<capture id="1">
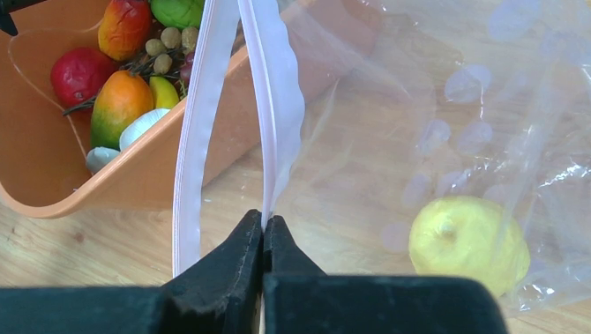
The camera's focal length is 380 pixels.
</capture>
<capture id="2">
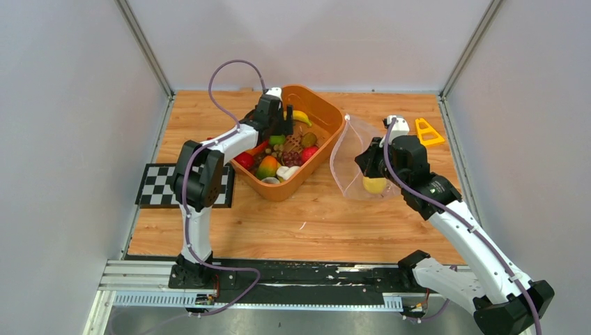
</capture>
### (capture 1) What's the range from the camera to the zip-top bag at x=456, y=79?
It's 35.8 cm away.

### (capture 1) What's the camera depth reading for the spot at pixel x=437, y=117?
35.7 cm from the camera.

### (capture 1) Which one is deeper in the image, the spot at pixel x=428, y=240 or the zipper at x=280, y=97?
the spot at pixel x=428, y=240

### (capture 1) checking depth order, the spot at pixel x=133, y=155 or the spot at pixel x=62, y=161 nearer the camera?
The spot at pixel x=133, y=155, it seems.

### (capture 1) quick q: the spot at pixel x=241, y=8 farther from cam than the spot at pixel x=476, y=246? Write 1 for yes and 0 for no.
0

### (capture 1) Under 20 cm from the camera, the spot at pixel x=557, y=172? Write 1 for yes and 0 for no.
0

